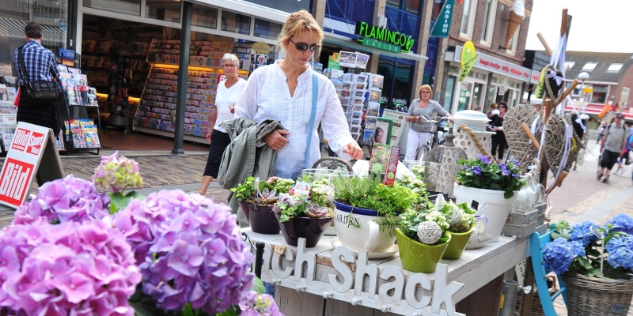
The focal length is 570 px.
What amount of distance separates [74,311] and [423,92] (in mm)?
9345

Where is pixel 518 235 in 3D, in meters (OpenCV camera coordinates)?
(0.99, 0.38, 2.77)

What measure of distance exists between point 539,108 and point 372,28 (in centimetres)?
943

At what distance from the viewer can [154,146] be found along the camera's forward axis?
10641 millimetres

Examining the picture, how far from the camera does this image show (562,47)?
4000 mm

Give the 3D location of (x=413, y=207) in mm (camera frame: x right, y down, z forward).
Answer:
(370, 189, 2160)

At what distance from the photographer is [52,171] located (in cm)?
499

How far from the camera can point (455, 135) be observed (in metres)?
3.31

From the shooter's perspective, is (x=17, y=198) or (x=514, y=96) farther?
(x=514, y=96)

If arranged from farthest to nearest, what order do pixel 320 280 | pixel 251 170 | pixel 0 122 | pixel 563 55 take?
pixel 0 122 > pixel 563 55 > pixel 251 170 > pixel 320 280

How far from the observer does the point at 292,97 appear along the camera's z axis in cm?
283

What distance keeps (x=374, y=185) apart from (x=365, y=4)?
13828 millimetres

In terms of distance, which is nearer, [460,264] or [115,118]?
[460,264]

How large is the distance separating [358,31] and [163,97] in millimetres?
5143

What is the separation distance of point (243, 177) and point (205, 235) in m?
2.03

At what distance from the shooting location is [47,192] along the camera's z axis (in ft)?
2.76

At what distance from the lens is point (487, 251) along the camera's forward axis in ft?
7.76

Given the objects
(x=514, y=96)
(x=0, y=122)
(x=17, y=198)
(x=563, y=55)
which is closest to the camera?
(x=563, y=55)

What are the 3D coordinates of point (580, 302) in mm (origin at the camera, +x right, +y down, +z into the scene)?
(1498, 820, 3215)

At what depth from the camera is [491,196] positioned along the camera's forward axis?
8.11 ft

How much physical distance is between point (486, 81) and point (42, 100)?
2011 cm

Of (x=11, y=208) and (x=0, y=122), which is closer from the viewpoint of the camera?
(x=11, y=208)

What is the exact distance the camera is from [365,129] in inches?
479
